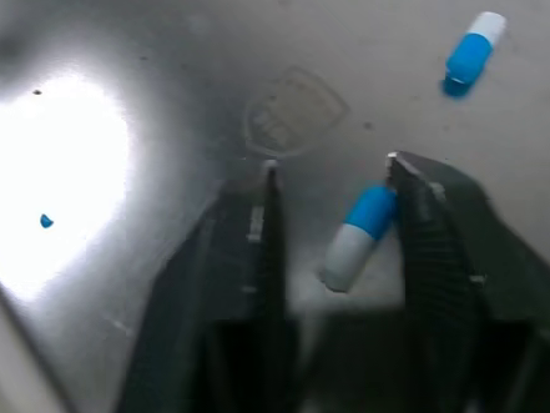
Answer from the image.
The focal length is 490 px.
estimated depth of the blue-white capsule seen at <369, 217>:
10 centimeters
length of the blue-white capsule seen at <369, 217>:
2 centimeters
